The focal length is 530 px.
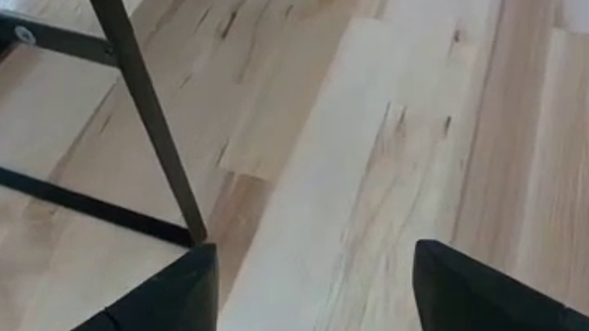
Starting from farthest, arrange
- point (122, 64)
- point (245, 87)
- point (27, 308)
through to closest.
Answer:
1. point (245, 87)
2. point (27, 308)
3. point (122, 64)

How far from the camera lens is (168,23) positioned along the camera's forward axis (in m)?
0.382

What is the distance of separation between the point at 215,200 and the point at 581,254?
194mm

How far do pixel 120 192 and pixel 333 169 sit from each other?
0.124 meters

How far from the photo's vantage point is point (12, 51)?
37.0cm

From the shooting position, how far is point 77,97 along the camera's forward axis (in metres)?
0.344

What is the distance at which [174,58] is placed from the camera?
0.363m

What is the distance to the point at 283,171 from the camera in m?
0.309

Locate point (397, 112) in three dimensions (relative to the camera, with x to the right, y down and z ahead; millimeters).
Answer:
(63, -32, 331)

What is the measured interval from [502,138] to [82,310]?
0.830ft

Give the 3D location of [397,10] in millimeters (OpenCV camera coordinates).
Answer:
(73, -110, 383)

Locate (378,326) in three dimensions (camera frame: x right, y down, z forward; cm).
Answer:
(4.0, 7.8, 25.8)

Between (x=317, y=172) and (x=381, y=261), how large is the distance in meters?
0.064

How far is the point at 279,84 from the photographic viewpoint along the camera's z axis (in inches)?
13.65

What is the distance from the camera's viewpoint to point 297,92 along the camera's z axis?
343 mm

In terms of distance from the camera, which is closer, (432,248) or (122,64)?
(432,248)

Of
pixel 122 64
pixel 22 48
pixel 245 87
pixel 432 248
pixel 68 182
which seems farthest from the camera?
pixel 22 48

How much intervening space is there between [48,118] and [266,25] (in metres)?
0.161

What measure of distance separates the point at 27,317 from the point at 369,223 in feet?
0.606

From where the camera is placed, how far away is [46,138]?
326mm

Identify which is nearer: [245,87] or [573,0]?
[245,87]

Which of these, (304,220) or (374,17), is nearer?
(304,220)

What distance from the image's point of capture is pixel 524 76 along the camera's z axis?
0.346m
